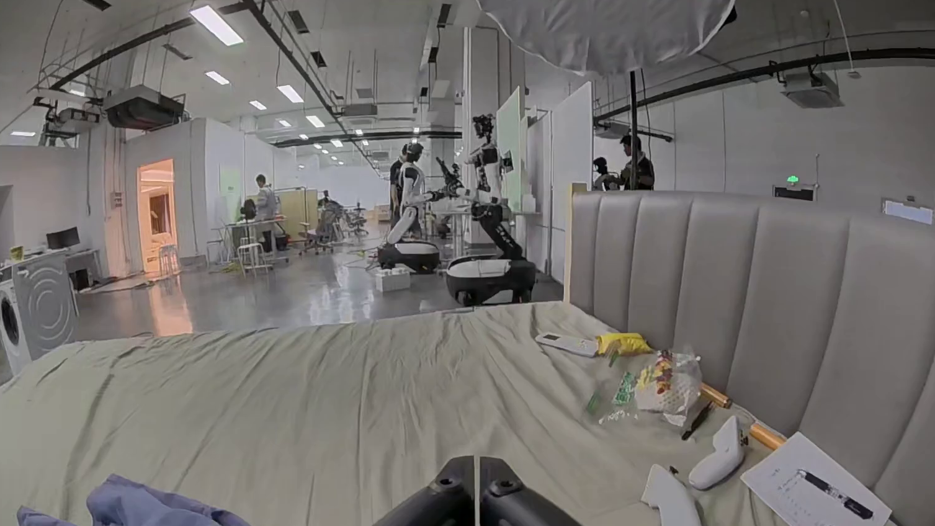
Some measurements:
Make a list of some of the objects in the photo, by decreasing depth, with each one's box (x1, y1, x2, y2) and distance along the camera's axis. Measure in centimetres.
1. white remote control: [535, 332, 598, 357], 72.2 cm
2. yellow snack package: [597, 332, 653, 355], 69.9 cm
3. clear plastic bag: [586, 371, 637, 425], 53.9 cm
4. clear plastic bag: [635, 347, 702, 427], 47.2 cm
5. white game controller: [689, 416, 743, 490], 35.5 cm

